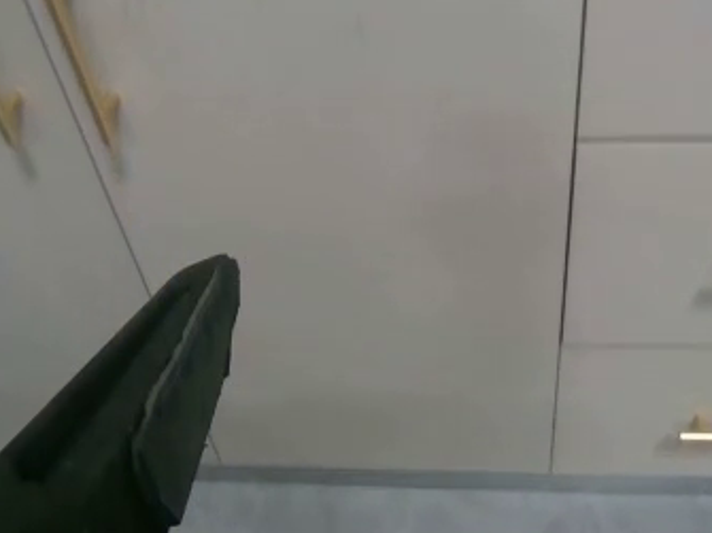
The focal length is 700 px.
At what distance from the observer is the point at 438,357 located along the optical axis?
24.58 inches

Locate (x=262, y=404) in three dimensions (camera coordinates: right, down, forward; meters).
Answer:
(-0.091, 0.138, 0.709)

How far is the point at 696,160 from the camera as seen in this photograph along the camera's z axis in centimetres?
46.4

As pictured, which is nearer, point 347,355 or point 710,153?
point 710,153

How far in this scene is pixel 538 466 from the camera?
0.696m

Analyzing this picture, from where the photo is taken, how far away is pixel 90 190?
0.577 metres

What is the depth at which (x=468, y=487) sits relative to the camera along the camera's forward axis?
79.5 cm

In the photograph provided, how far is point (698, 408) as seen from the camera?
0.612 meters

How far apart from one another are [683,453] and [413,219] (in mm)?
376

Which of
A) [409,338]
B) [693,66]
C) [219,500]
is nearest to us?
[693,66]

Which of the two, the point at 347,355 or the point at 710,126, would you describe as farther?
the point at 347,355

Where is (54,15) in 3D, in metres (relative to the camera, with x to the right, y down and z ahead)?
(-0.191, -0.161, 0.483)

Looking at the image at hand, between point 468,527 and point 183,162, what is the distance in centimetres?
50.0

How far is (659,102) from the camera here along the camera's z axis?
0.445m

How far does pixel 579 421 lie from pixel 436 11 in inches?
15.99

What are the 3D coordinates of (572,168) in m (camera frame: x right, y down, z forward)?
(0.157, -0.071, 0.490)

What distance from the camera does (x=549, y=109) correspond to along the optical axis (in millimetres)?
463

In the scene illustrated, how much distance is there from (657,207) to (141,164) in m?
0.387

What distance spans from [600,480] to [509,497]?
0.106 metres

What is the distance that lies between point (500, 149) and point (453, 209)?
61mm

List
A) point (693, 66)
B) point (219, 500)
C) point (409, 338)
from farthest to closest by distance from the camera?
point (219, 500)
point (409, 338)
point (693, 66)

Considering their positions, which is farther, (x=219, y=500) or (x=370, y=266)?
(x=219, y=500)

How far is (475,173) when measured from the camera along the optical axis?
503mm
